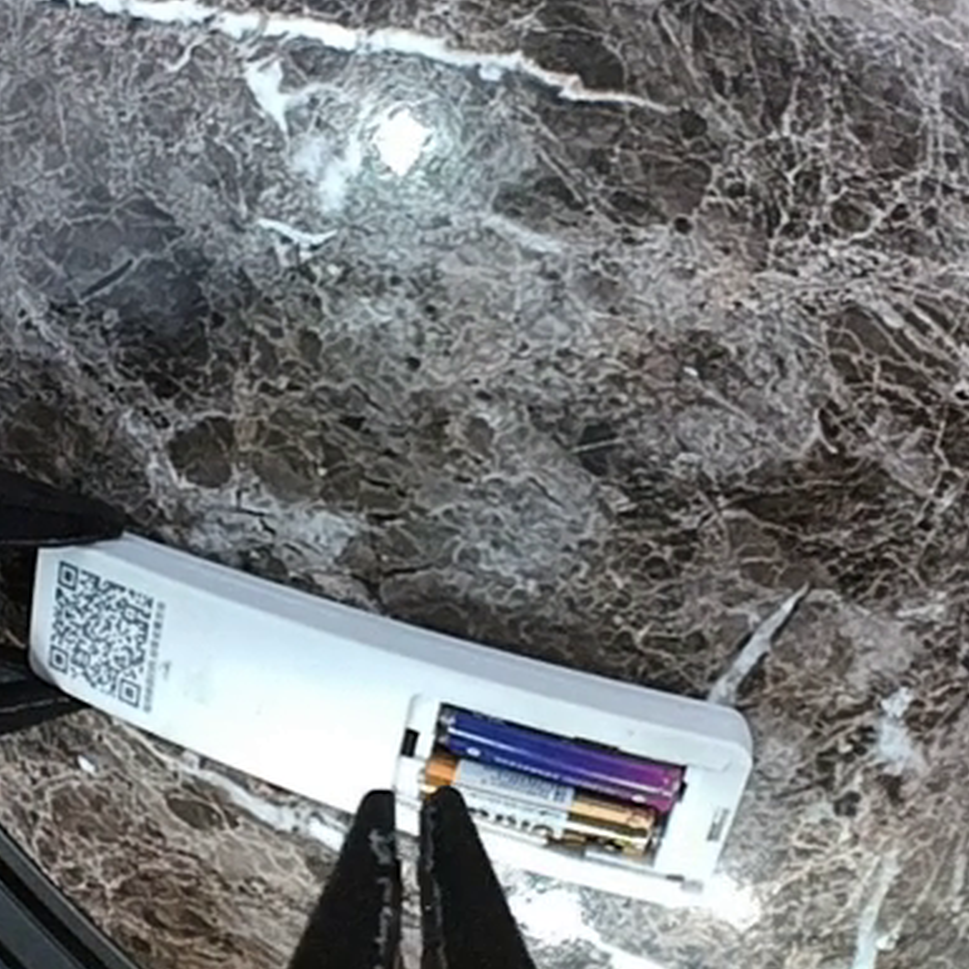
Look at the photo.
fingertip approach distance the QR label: 6.6 centimeters
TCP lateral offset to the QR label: Left: 6.3 centimeters
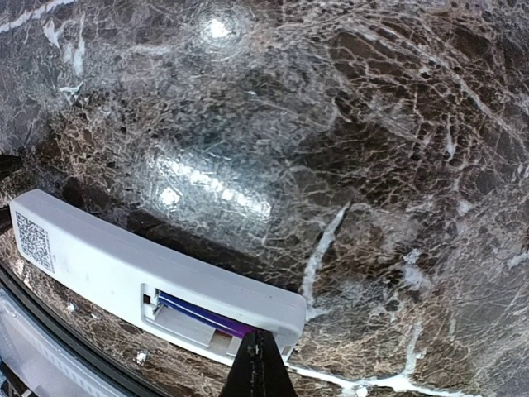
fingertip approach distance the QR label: 2.5 centimeters
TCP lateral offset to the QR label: Left: 10.7 centimeters
